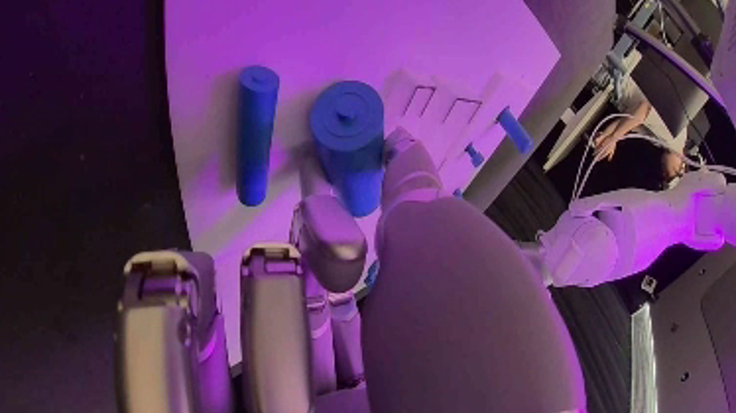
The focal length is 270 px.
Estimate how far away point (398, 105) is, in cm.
14.0
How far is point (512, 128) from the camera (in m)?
0.243
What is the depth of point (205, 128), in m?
0.086
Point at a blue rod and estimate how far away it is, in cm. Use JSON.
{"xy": [256, 132], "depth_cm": 8.6}
